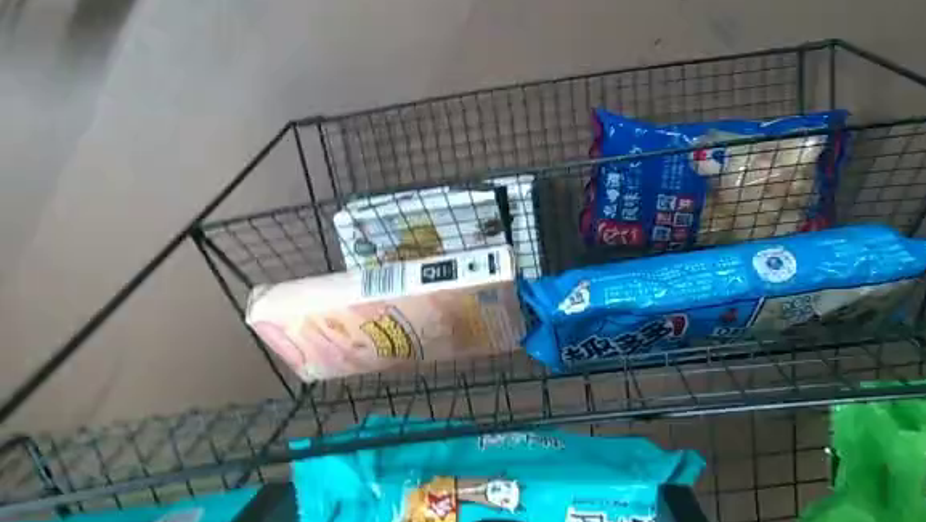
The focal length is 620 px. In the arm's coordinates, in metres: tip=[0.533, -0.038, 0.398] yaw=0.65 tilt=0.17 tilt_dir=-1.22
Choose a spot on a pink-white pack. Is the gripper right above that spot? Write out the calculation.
Pink-white pack: at (385, 326)
Spot straight below the gripper: (490, 439)
Gap right in the picture ~ -0.079 m
Gap up in the picture ~ -0.034 m (measured in the arm's xy plane; from this camera angle, the point appears above the landing spot)
Picture right, in the arm's axes = (cos(yaw), sin(yaw)) = (cos(0.65), sin(0.65)) = (0.796, 0.605)
Picture up, in the arm's axes = (-sin(yaw), cos(yaw)) = (-0.605, 0.796)
Move = gap right * picture right + gap up * picture up = -0.079 * (0.796, 0.605) + (-0.034) * (-0.605, 0.796) = (-0.042, -0.075) m
Target = tip + move = (0.533, -0.038) + (-0.042, -0.075) = (0.491, -0.113) m
Distance to move = sqrt((-0.042)**2 + (-0.075)**2) = 0.086 m
Lined up (within 0.02 m)? 0.086 >= 0.02, so no
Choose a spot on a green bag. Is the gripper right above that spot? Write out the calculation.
Green bag: at (923, 487)
Spot straight below the gripper: (490, 439)
Gap right in the picture ~ 0.112 m
Gap up in the picture ~ -0.003 m
Picture right, in the arm's axes = (cos(yaw), sin(yaw)) = (cos(0.65), sin(0.65)) = (0.796, 0.605)
Picture up, in the arm's axes = (-sin(yaw), cos(yaw)) = (-0.605, 0.796)
Move = gap right * picture right + gap up * picture up = 0.112 * (0.796, 0.605) + (-0.003) * (-0.605, 0.796) = (0.091, 0.065) m
Target = tip + move = (0.533, -0.038) + (0.091, 0.065) = (0.624, 0.027) m
Distance to move = sqrt(0.091**2 + 0.065**2) = 0.112 m
Lined up (within 0.02 m)? 0.112 >= 0.02, so no
